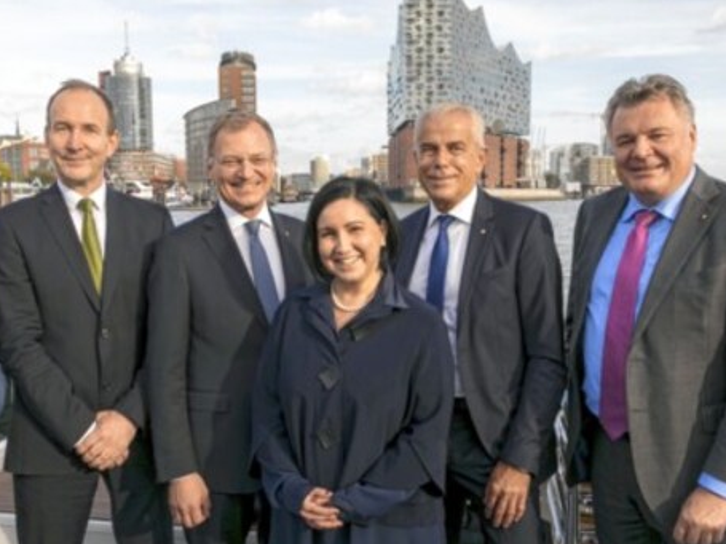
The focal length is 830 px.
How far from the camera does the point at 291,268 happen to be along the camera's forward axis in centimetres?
270

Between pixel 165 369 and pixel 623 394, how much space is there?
52.3 inches

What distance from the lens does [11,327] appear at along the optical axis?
2.50m

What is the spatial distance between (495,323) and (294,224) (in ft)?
2.55

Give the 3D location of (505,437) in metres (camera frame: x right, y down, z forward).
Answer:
(0.42, 0.49, 2.46)

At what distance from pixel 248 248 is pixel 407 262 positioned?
51cm

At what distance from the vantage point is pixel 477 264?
252cm

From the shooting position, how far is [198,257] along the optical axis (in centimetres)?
254

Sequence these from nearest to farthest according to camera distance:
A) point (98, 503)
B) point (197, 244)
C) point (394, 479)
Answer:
point (394, 479), point (197, 244), point (98, 503)

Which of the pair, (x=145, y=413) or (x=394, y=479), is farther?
(x=145, y=413)

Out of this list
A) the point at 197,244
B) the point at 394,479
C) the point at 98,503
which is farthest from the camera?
the point at 98,503

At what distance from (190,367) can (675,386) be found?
1.40 metres

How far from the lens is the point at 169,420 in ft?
8.00

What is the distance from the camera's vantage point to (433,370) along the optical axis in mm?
2191

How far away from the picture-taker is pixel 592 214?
2639 millimetres

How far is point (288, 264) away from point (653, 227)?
43.9 inches

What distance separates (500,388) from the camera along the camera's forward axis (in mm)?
2459

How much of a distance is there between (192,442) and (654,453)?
1.34m

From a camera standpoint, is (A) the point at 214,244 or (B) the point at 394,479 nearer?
(B) the point at 394,479

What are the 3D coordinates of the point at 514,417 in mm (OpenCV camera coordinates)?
(445, 427, 2441)

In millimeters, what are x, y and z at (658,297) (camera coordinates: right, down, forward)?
(793, 70, 2259)

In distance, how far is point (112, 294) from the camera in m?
2.58

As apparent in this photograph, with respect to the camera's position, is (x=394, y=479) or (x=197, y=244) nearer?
(x=394, y=479)
